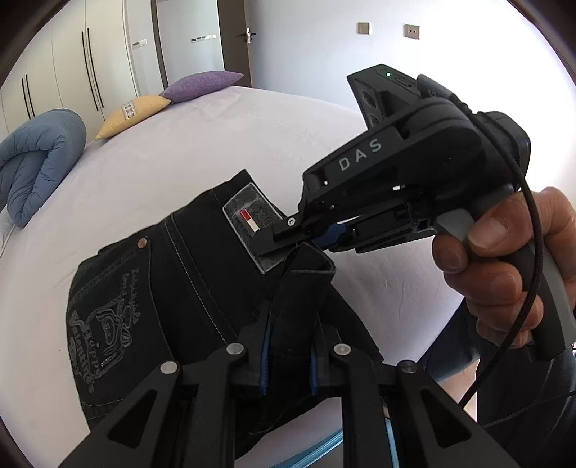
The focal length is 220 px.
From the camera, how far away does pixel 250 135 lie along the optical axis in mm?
433

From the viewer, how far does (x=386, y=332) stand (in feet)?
0.56

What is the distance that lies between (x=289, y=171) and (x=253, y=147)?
120 millimetres

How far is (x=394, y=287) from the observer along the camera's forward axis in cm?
19.8

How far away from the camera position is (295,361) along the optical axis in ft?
0.28

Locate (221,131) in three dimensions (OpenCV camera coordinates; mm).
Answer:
(-166, -292, 478)

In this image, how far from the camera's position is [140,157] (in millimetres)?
473

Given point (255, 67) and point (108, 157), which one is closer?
point (108, 157)

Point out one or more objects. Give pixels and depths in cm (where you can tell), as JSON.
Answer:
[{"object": "rolled blue duvet", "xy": [36, 158]}, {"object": "dark-framed door", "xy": [237, 39]}, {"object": "yellow pillow", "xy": [134, 115], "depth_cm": 82.3}, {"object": "purple pillow", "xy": [203, 84], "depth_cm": 91.9}]

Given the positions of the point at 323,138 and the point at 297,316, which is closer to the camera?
the point at 297,316

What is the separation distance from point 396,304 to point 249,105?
72.9 centimetres

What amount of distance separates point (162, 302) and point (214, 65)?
3.77 metres

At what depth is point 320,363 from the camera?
0.242 ft

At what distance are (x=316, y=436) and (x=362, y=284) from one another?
0.14 m

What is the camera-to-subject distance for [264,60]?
1.62 metres

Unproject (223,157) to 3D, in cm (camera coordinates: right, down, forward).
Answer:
(-12.1, -17.1, 37.9)

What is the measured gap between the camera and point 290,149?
0.37m

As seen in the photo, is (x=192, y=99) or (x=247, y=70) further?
(x=247, y=70)
